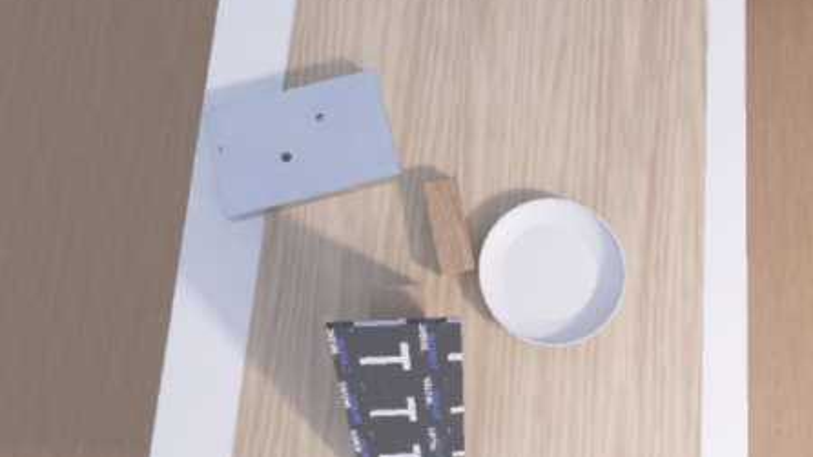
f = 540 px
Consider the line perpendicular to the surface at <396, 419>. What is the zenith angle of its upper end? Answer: Around 45 degrees
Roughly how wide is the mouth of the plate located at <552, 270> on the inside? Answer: Around 13.5 centimeters
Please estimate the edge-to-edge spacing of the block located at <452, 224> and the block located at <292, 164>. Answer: Around 2.0 centimeters
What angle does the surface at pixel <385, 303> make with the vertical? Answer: Around 90 degrees
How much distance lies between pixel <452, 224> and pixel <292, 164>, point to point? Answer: Around 16.3 centimeters
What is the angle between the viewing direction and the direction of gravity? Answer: Around 9 degrees
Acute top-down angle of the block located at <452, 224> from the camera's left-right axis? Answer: Around 80 degrees
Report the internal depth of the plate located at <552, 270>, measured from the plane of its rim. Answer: Around 1.6 centimeters
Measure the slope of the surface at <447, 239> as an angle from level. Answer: Around 0 degrees
